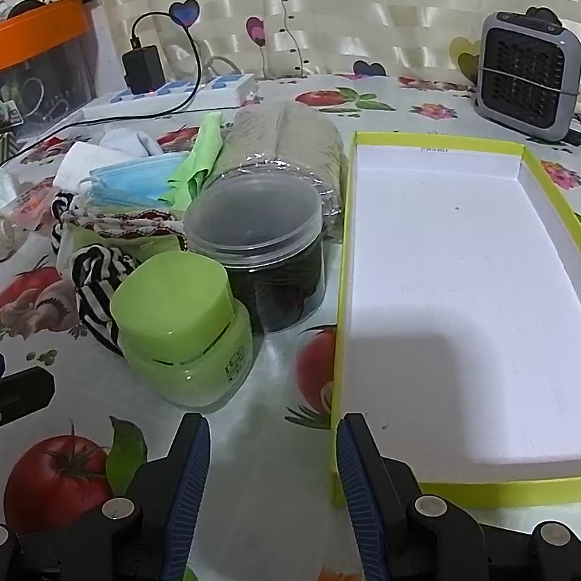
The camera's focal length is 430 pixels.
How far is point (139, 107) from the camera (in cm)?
52.3
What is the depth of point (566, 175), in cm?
31.7
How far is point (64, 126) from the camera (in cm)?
56.4
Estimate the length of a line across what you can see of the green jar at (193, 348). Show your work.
Actual span ~ 7.3 cm
Edge pixels: (147, 260), (221, 402)
Span in pixels = sqrt((221 - 147)**2 + (402 - 260)**2) = 160 px
